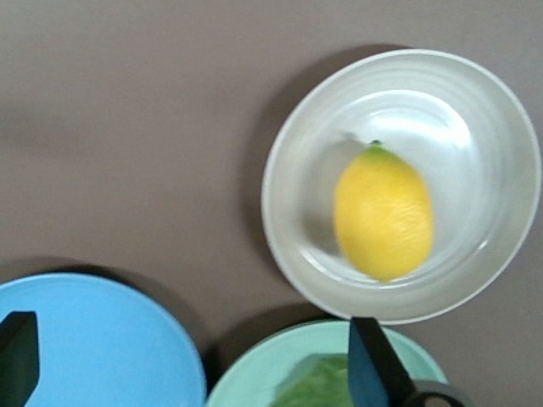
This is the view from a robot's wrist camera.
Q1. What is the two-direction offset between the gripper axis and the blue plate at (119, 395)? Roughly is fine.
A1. 7 cm to the left and 15 cm down

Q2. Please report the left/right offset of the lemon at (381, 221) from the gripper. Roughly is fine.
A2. 11 cm to the right

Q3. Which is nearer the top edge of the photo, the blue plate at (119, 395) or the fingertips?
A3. the fingertips

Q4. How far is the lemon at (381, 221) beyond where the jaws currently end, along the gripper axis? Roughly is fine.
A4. 16 cm

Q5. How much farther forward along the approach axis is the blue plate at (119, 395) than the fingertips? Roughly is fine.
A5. 22 cm

